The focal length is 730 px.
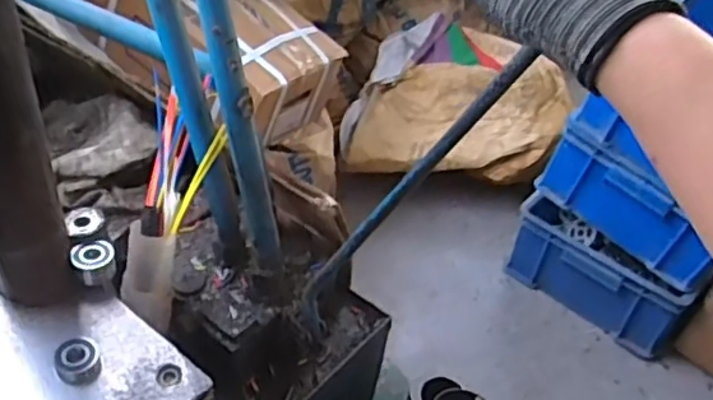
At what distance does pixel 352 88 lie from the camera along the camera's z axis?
1.498 meters

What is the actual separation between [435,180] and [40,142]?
93.4cm

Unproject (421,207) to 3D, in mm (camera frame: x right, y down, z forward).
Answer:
(119, 13, 1335)

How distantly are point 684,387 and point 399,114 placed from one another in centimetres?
68.8

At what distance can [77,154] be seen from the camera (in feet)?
2.623

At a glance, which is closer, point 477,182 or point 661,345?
point 661,345

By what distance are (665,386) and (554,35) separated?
96.6cm

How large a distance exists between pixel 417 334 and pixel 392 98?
0.479 m

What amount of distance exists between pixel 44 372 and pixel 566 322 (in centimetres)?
90.7

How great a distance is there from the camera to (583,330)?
1.232 metres

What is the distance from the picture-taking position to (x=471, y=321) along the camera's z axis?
1262mm

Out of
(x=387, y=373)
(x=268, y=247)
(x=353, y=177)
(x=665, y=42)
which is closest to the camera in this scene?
(x=665, y=42)

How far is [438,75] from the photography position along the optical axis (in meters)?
1.433

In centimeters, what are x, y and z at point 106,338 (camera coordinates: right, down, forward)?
(-20.5, 11.3, 58.8)

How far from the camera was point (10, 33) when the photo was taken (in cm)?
47.0

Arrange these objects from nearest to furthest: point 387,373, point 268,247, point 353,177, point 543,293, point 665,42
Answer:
point 665,42 < point 268,247 < point 387,373 < point 543,293 < point 353,177

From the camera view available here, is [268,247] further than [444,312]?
No

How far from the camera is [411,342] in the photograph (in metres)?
1.212

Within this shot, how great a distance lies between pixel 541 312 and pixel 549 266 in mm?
81

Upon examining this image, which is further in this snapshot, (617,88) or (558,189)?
(558,189)

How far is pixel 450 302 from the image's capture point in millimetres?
1275

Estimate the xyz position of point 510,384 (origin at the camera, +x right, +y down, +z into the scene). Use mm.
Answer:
(243, 290, 1140)

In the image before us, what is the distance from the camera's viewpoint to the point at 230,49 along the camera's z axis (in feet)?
1.879
